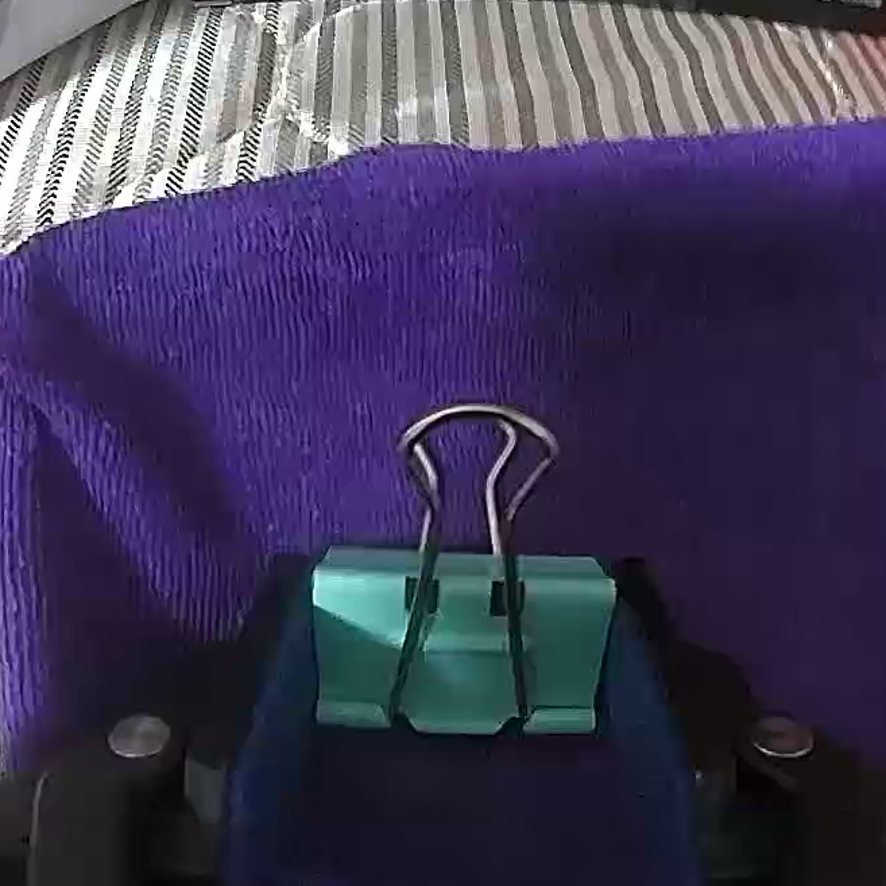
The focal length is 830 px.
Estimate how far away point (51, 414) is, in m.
0.11
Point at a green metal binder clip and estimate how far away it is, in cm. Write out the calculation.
Pixel: (438, 641)
Edge pixels: (316, 569), (603, 569)
Apparent span = 603 - 316 = 287 px
True span: about 3.9 cm
Depth = focal length * true span / apparent span = 830 * 3.9 / 287 = 11.3 cm
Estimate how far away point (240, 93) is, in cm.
19.0
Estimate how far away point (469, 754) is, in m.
0.12
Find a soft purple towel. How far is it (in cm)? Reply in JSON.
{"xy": [850, 378], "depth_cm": 15.1}
